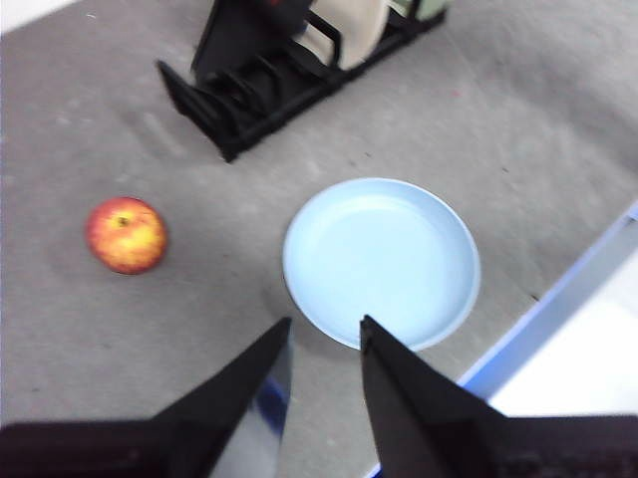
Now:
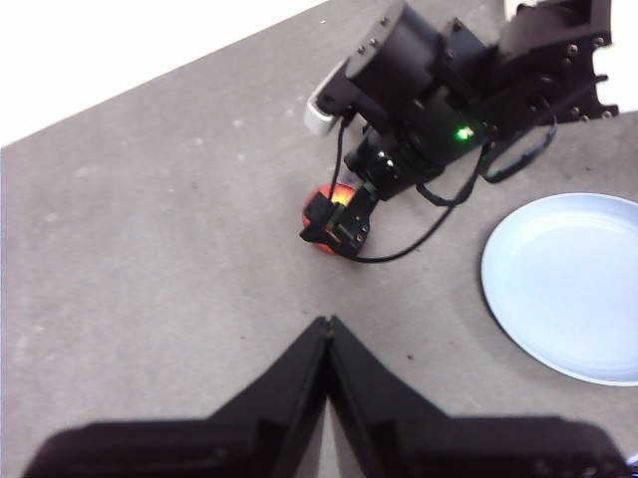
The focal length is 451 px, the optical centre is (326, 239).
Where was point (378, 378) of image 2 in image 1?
on the gripper
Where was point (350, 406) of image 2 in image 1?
on the gripper
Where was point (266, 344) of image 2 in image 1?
[65, 389]
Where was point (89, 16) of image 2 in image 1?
out of view
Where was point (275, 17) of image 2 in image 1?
[39, 14]
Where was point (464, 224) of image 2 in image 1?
[265, 222]
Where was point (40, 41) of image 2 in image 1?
out of view
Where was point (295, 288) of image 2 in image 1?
[93, 319]
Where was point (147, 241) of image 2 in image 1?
out of view
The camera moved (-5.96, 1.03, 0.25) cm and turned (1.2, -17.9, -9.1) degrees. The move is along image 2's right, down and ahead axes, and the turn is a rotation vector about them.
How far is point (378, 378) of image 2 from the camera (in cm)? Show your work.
Match in image 1: it moves with the camera, so can't triangulate
Depth by eye ~ 9.1 cm
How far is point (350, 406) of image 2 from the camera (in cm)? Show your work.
Match in image 1: it moves with the camera, so can't triangulate
Depth by eye ~ 8.5 cm
